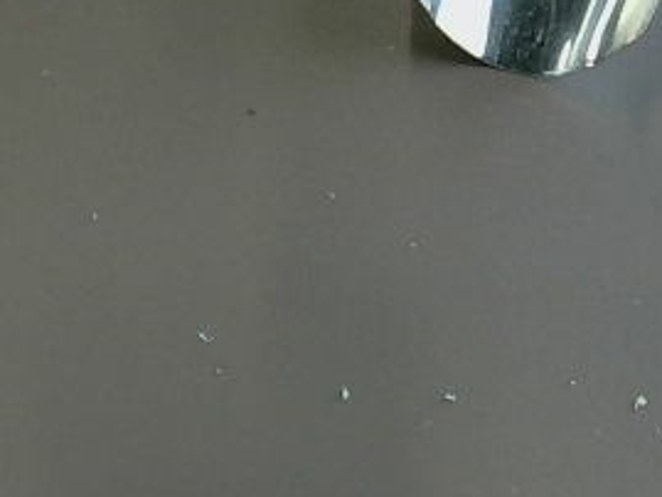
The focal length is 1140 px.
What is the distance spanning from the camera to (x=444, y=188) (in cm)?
31.9

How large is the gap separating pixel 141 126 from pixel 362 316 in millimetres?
84

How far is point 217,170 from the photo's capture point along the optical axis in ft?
1.084

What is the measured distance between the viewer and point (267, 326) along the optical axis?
1.059 ft

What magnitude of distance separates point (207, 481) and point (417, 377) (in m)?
0.065

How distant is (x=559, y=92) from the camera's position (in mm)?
317

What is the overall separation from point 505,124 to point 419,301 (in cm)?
5.6

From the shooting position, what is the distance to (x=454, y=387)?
31.2 cm

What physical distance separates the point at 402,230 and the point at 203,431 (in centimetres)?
7.9

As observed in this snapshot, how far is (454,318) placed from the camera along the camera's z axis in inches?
12.37

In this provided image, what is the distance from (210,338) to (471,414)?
3.00 inches

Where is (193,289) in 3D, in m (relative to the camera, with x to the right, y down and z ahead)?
(-0.038, 0.012, 0.327)

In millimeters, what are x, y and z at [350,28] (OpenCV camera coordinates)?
(6, -63, 329)

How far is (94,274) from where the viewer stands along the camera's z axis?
13.09 inches

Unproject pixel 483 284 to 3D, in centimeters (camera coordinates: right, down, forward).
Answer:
(4.2, 1.0, 31.4)

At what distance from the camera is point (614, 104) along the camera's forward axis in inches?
12.37

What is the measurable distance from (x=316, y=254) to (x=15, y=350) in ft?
0.292

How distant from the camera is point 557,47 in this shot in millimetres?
309
